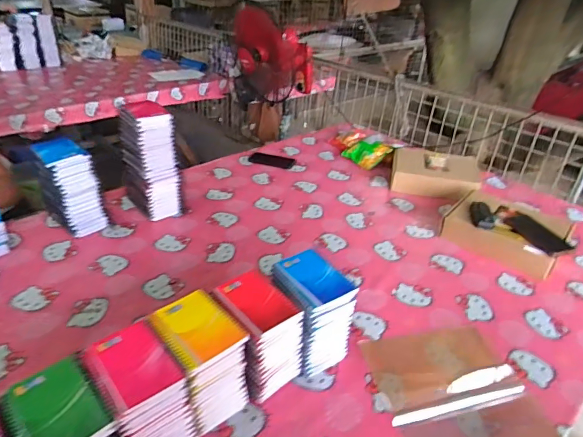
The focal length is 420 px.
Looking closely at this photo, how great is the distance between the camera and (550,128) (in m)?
1.41

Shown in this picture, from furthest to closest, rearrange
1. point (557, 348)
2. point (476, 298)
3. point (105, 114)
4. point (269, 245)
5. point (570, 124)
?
point (105, 114) → point (570, 124) → point (269, 245) → point (476, 298) → point (557, 348)

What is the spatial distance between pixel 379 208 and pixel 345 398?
68.9 cm

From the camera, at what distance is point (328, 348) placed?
74.2cm

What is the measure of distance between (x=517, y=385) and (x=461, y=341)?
11.7 centimetres

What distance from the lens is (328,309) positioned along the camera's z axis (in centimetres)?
68.0

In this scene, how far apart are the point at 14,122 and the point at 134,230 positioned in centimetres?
122.2

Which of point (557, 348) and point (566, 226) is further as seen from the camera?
point (566, 226)

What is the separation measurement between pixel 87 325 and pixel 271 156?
948 mm

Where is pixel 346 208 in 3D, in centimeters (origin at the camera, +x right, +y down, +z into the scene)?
(16.7, -3.2, 127.1)

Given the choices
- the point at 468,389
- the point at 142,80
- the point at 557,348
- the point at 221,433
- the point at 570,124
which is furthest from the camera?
the point at 142,80

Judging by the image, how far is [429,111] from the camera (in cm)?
172.3

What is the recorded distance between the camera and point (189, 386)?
579 mm

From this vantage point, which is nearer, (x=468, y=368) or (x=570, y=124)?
(x=468, y=368)

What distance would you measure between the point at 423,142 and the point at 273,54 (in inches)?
32.01

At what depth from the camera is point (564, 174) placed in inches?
56.54

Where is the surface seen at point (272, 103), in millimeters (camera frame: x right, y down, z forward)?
(-104, -627, 2285)

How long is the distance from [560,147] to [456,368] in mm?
1020

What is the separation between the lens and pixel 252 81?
7.902 feet

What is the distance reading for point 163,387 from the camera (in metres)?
0.54

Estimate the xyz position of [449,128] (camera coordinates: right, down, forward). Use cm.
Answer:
(63.3, -36.2, 167.9)

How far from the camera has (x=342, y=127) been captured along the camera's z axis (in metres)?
1.92

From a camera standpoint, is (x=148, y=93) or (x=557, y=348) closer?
(x=557, y=348)
